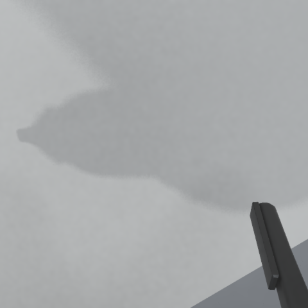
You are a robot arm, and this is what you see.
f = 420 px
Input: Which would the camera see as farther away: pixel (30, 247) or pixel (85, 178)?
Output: Pixel (30, 247) is farther.
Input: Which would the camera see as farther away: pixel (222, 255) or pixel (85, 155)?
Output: Pixel (222, 255) is farther.
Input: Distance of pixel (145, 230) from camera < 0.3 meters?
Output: yep
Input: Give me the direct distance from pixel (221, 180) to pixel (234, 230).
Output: Just about 0.031 meters.
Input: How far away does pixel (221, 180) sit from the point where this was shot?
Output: 0.170 meters or so.
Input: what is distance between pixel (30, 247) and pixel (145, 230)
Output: About 0.055 meters apart.
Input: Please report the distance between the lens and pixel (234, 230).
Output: Close to 0.188 meters.
